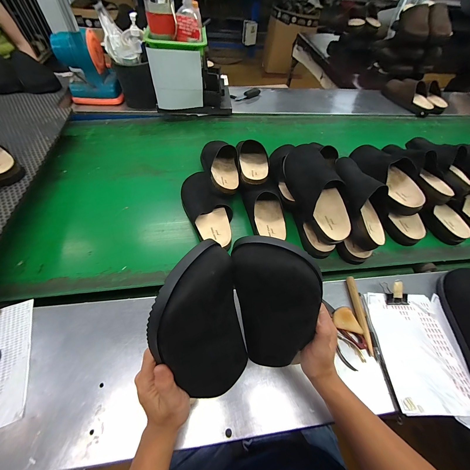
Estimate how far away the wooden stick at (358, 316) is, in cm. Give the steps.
Opposite edges: (348, 277), (373, 356)
Actual size ~ 18.0 cm
Size in the image = sqrt((373 - 348)**2 + (356 - 277)**2) = 83 px
Focal length ~ 210 px
Distance from the camera = focal length * actual size / size in the image = 210 * 18.0 / 83 = 45.5 cm
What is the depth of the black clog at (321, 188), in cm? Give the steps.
Opposite edges: (291, 150), (346, 238)
Actual size ~ 26.7 cm
Size in the image = sqrt((346 - 291)**2 + (238 - 150)**2) = 104 px
Distance from the camera = focal length * actual size / size in the image = 210 * 26.7 / 104 = 53.9 cm
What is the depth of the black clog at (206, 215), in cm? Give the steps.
Opposite edges: (188, 176), (229, 248)
Actual size ~ 22.7 cm
Size in the image = sqrt((229 - 188)**2 + (248 - 176)**2) = 83 px
Distance from the camera = focal length * actual size / size in the image = 210 * 22.7 / 83 = 57.4 cm
